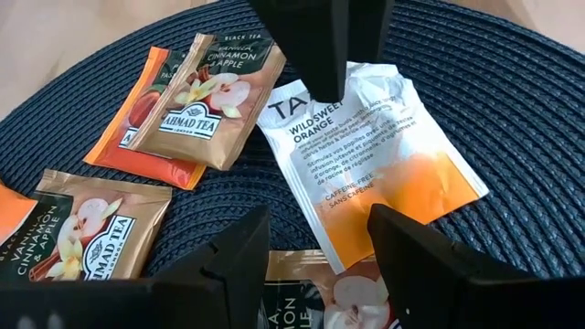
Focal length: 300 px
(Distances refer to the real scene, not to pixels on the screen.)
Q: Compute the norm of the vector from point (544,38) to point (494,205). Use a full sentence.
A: The 3D distance between point (544,38) and point (494,205) comes to 81 millimetres.
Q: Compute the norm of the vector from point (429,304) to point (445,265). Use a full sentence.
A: The 3D distance between point (429,304) and point (445,265) comes to 13 millimetres.
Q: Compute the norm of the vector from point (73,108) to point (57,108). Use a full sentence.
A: The 3D distance between point (73,108) and point (57,108) comes to 12 millimetres.
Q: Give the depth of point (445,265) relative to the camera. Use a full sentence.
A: The camera sees point (445,265) at a depth of 62 millimetres.
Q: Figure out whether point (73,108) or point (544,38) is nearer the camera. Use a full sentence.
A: The nearer to the camera, of point (544,38) and point (73,108), is point (544,38).
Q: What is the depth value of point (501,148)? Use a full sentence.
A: Seen from the camera, point (501,148) lies at a depth of 122 millimetres.
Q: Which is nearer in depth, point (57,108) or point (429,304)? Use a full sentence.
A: Of point (429,304) and point (57,108), the one nearer the lens is point (429,304).
